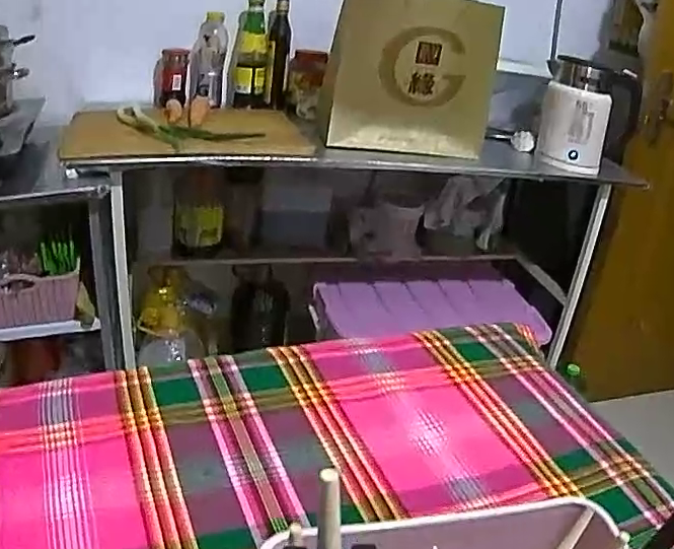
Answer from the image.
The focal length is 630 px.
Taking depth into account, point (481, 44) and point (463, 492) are 0.9 meters apart.
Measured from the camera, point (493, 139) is 1.3 meters away.
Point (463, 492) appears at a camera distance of 0.4 meters.
